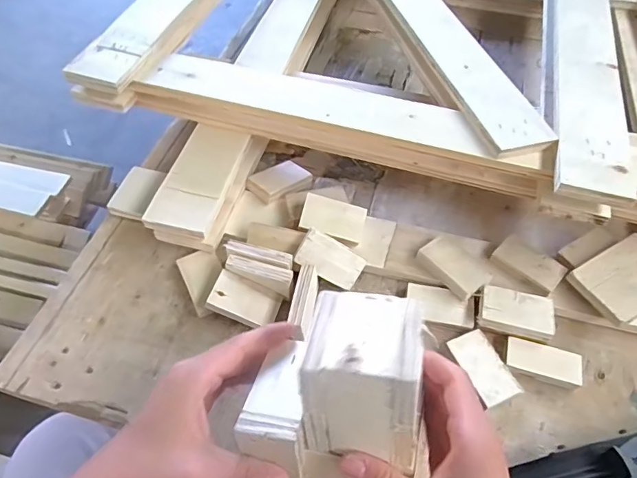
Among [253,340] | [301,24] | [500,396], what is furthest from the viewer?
[301,24]

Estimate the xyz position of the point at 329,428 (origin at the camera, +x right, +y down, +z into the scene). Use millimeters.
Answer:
(7, 126, 311)

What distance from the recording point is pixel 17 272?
1.235 m

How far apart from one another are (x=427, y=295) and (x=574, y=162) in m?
0.204

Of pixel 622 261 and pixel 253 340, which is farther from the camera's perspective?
pixel 622 261

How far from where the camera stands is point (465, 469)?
29.2 centimetres

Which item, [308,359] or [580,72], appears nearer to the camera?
[308,359]

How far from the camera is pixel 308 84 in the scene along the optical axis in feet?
1.913

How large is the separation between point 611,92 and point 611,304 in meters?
0.261

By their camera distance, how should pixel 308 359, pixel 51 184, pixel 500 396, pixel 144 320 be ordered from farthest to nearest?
pixel 51 184 → pixel 144 320 → pixel 500 396 → pixel 308 359

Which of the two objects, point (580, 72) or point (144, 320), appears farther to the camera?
point (580, 72)

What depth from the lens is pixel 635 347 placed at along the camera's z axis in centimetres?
49.5

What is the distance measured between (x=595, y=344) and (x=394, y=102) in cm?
34.7

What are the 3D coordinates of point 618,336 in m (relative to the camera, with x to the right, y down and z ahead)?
(0.320, 0.104, 0.500)

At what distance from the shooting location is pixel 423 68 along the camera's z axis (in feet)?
2.007

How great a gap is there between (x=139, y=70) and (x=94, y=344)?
0.326 meters

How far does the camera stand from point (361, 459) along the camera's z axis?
310mm

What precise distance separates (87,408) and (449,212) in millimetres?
455

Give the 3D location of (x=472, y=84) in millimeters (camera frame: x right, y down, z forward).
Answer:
(182, -183, 554)

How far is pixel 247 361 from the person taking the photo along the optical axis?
352 mm

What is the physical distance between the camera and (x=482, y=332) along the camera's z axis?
482 millimetres

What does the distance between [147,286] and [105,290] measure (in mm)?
47

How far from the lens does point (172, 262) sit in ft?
1.744
